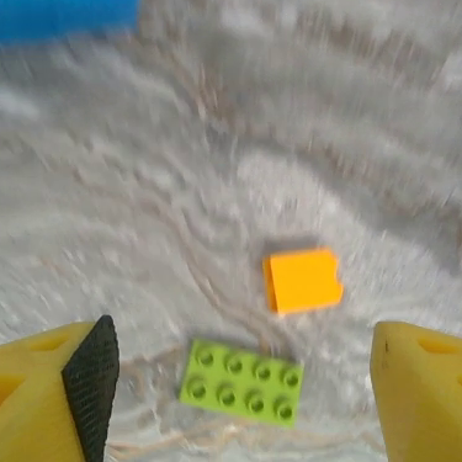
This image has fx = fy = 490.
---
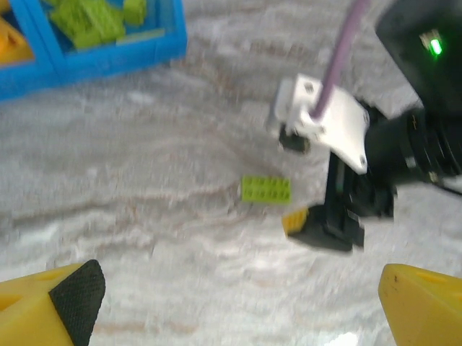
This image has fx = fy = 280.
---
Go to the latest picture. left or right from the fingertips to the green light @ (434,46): right
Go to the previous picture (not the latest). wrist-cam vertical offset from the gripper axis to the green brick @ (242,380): down 140 millimeters
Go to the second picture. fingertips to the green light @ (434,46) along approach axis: 80 millimeters
